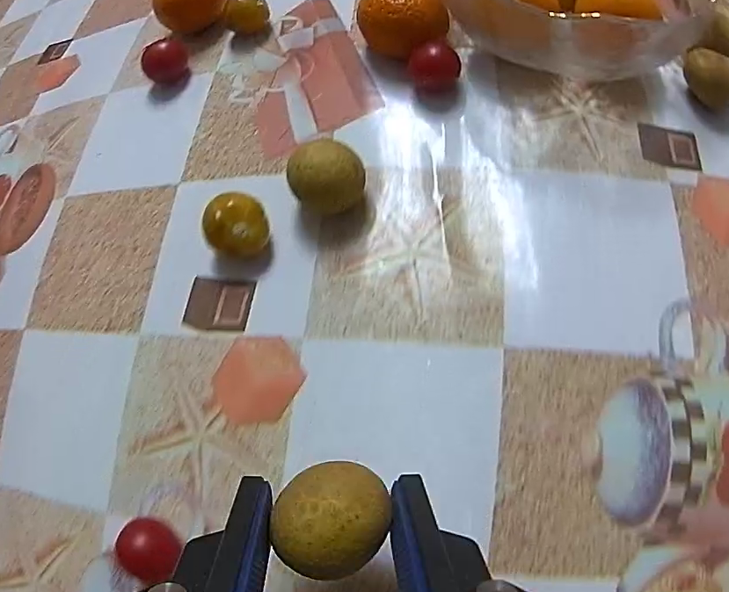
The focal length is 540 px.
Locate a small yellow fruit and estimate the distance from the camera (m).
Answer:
[236,225], 0.175 m

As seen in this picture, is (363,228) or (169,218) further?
(169,218)

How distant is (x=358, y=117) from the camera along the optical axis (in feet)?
0.674

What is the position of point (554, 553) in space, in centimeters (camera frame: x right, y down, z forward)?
(5.4, 7.0, 13.2)

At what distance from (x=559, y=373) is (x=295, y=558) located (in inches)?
3.67

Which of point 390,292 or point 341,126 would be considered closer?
point 390,292

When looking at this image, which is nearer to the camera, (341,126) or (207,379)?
(207,379)

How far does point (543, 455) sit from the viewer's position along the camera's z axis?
0.473 feet

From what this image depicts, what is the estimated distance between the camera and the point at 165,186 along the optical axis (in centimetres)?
21.2

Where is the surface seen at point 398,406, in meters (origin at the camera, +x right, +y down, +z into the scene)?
(0.010, 0.033, 0.158)

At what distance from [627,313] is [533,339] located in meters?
0.033

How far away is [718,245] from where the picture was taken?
0.521 feet

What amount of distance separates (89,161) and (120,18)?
0.124m

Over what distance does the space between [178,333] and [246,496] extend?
90mm

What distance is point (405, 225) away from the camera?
0.598ft

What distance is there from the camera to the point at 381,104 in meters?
0.206

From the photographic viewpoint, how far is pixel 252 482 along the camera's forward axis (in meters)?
0.114

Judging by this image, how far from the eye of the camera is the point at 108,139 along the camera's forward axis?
0.234 metres

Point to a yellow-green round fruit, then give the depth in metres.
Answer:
[331,519], 0.104 metres
